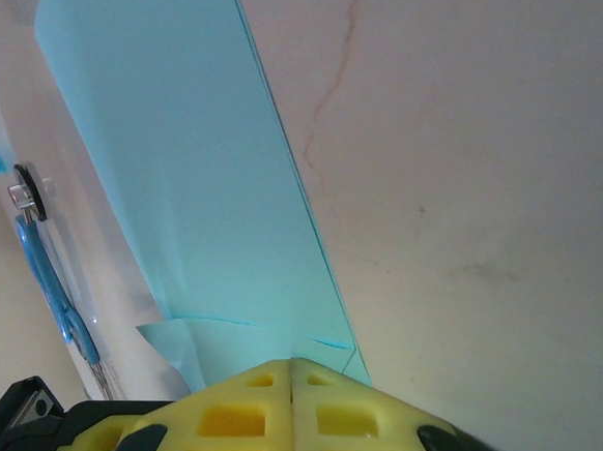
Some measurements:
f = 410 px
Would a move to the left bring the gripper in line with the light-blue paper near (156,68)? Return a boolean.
true
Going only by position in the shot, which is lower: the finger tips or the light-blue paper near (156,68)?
the finger tips
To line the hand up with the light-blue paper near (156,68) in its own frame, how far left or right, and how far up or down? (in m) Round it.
left 0.03 m / up 0.06 m
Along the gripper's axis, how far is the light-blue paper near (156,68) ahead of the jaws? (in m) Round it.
0.03 m
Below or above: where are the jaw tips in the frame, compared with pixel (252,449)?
above
